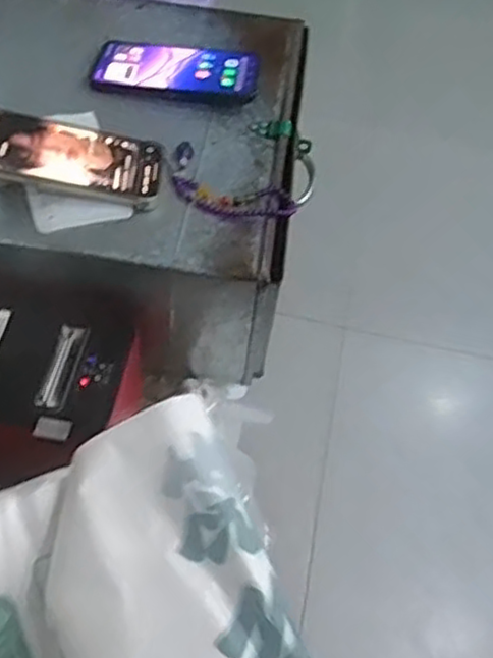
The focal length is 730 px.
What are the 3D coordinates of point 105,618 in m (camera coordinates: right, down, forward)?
(-0.067, 0.136, 0.357)

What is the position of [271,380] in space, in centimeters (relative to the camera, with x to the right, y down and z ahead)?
(5.4, 11.0, 160.2)

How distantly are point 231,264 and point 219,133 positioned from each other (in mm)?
160

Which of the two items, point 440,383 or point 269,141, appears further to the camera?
point 440,383

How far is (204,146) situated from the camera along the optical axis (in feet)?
2.10

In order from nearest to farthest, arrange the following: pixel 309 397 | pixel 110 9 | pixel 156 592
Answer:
pixel 156 592 → pixel 110 9 → pixel 309 397

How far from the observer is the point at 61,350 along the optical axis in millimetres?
566

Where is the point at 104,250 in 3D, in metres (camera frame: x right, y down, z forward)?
(-0.110, -0.062, 0.559)

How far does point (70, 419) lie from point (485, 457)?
4.011 ft

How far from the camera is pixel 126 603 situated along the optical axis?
0.36m

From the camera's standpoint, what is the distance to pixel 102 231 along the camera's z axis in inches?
22.50

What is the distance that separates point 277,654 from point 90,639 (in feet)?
0.29

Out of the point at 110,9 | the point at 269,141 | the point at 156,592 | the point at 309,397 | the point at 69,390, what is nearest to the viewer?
the point at 156,592

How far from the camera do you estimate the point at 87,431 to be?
0.53 metres

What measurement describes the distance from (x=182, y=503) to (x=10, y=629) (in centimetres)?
10.8

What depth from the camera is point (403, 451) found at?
1.55m

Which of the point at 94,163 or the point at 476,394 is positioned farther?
the point at 476,394

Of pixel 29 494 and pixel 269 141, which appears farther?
pixel 269 141

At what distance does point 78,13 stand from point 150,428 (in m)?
0.55

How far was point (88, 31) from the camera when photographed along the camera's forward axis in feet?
2.42

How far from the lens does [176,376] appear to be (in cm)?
65.2

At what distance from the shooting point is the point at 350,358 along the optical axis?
1.62 meters

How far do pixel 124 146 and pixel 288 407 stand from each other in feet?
3.44
